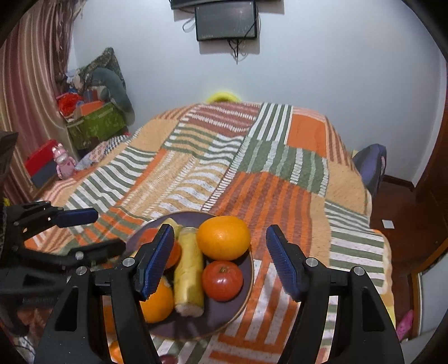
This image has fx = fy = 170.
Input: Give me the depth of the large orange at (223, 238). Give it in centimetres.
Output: Approx. 18.4 cm
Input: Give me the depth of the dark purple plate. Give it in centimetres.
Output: Approx. 15.5 cm
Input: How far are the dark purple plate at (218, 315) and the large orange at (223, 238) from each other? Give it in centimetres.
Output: Approx. 9.3 cm
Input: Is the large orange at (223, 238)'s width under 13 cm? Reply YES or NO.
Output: YES
